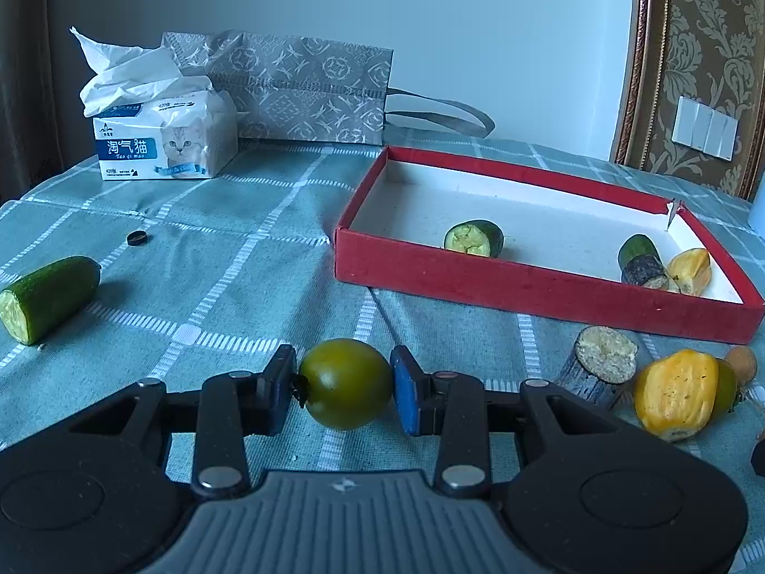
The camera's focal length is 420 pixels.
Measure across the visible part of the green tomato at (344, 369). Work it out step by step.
True size: about 3.1 cm
Opposite edges: (340, 338), (354, 429)
Size in the image = sqrt((354 - 340)^2 + (429 - 338)^2) = 92 px
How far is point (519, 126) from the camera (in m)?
0.710
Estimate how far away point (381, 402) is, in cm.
13.0
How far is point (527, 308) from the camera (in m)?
0.221
